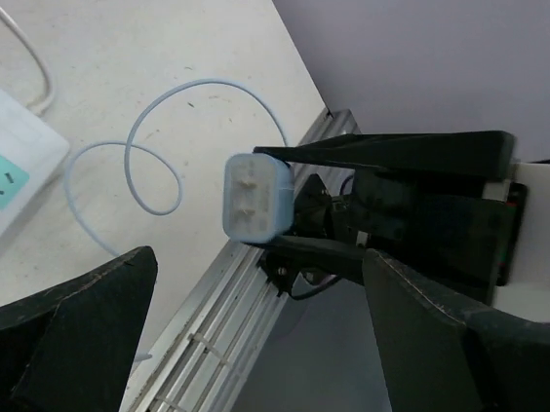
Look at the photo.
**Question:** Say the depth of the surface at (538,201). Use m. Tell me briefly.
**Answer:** It's about 0.174 metres away.

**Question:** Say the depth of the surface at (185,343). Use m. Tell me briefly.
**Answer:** It's about 0.416 metres away.

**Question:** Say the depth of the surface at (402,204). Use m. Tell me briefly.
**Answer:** It's about 0.213 metres away.

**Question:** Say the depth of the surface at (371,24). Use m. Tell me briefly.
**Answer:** It's about 0.626 metres away.

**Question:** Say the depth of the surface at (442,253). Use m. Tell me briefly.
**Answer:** It's about 0.191 metres away.

